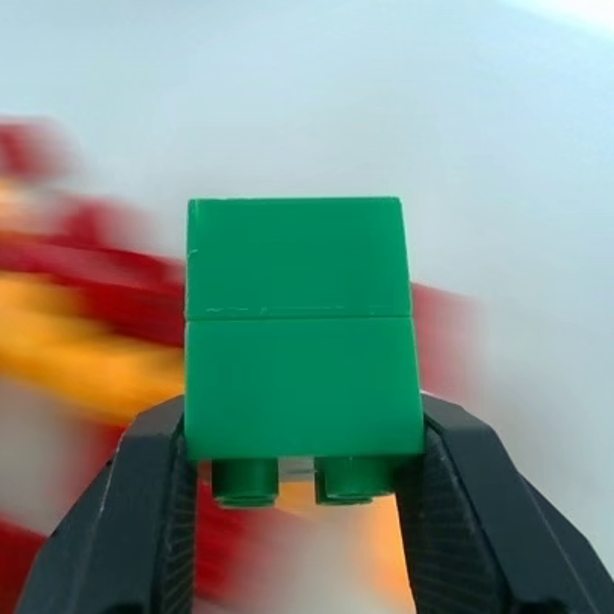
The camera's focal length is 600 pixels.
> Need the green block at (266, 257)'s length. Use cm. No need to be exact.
3 cm.
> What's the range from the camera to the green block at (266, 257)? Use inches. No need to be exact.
4 in.
